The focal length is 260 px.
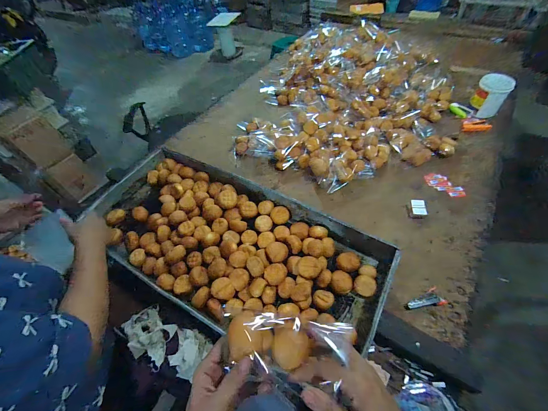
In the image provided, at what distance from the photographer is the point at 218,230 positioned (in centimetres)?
72.4

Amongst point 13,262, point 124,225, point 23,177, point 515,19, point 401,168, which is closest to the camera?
point 13,262

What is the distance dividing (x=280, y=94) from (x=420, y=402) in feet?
3.895

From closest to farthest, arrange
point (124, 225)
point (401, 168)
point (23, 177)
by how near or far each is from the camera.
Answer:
point (124, 225), point (401, 168), point (23, 177)

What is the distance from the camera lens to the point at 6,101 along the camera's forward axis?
5.195 ft

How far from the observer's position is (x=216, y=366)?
34.9 centimetres

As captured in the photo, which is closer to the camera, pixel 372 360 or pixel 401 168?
pixel 372 360

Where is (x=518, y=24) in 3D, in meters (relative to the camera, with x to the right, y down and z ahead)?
(1.242, -0.921, 1.322)

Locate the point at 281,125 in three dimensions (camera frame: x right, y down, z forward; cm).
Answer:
(3.2, -33.4, 109.3)

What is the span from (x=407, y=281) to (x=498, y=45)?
1.548 m

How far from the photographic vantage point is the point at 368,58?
117.7 centimetres

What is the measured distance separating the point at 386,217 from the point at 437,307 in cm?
28.6

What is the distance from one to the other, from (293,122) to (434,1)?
1384mm

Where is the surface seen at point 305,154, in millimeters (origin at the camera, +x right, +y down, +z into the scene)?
(114, -183, 934)

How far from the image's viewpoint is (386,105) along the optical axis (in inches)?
43.67

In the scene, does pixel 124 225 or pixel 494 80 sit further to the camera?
pixel 494 80

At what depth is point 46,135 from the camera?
5.531 ft

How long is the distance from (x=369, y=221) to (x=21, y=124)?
2.021 m

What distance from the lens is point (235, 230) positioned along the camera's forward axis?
73.4cm

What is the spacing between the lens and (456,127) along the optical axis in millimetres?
1013

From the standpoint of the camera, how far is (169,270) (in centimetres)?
66.9

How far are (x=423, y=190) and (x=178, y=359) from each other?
2.817 ft

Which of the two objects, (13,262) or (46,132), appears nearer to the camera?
(13,262)
